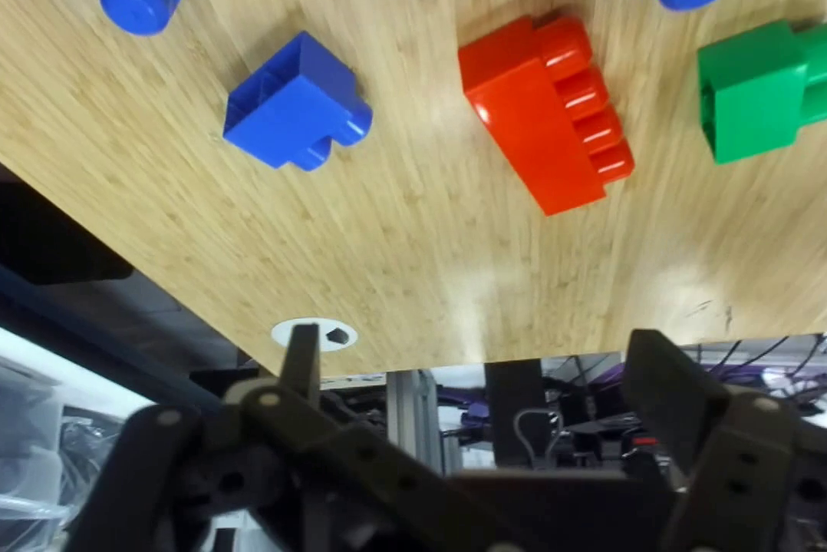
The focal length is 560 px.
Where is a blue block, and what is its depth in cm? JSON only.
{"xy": [296, 107], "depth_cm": 28.0}
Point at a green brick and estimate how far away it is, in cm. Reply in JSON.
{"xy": [773, 69], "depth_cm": 26.3}
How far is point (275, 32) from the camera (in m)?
0.278
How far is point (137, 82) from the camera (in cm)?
30.7
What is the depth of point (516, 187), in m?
0.384
